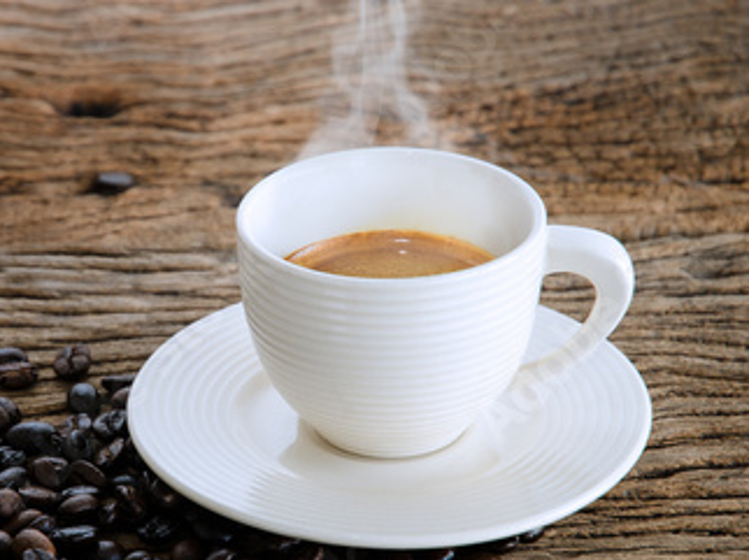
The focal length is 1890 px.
Work out how far the coffee cup handle is from the camera's viewpoint. Tell me briefly.
=> The range from the camera to the coffee cup handle is 51.4 centimeters.
what is distance of the spot at pixel x=445, y=440 to the camera
Tell me briefly.
=> The spot at pixel x=445, y=440 appears at a camera distance of 52.4 centimeters.
What's the z-distance of the white coffee cup from the camera? Tell me briefly.
=> The white coffee cup lies at roughly 48.4 centimeters from the camera.
